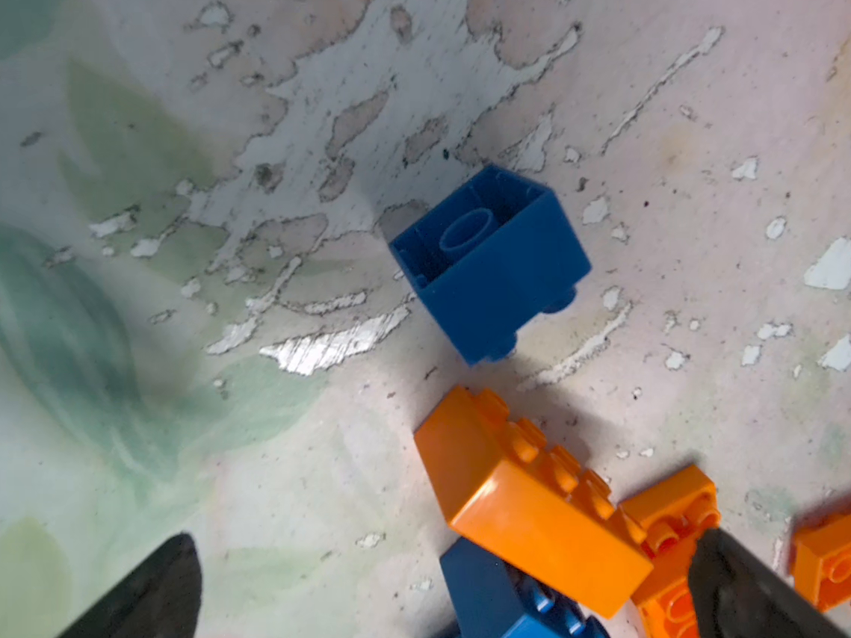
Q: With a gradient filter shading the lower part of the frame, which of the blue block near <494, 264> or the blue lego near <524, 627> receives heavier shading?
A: The blue lego.
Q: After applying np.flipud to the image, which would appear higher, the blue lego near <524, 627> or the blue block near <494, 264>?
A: The blue lego.
